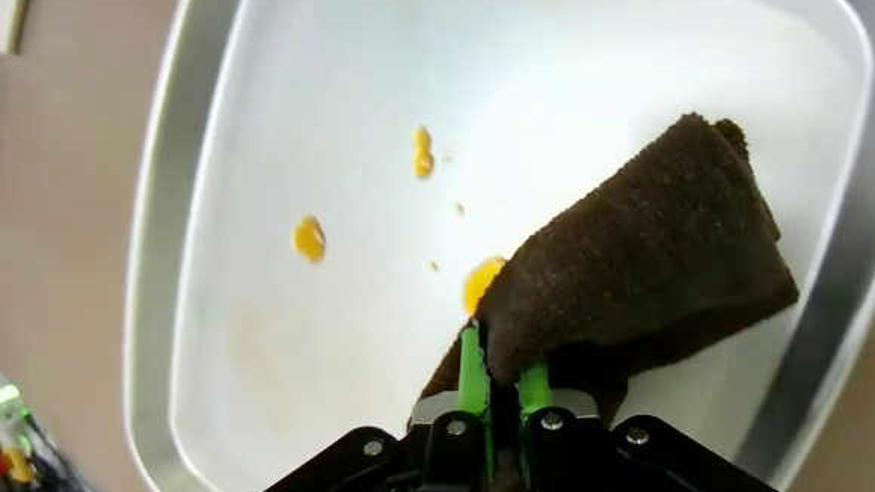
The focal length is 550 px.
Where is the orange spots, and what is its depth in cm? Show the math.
Pixel: (310, 236)
Opposite edges: (309, 216), (309, 261)
Apparent size = 261 - 216 = 45 px
True size: about 2.0 cm
Depth = focal length * true size / apparent size = 550 * 2.0 / 45 = 24.4 cm
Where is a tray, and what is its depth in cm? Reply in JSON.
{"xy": [187, 126], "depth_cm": 23.8}
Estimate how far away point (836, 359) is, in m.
0.15
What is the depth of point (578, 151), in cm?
19.1
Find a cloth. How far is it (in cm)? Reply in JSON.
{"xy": [649, 263], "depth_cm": 11.9}
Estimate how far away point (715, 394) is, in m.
0.18
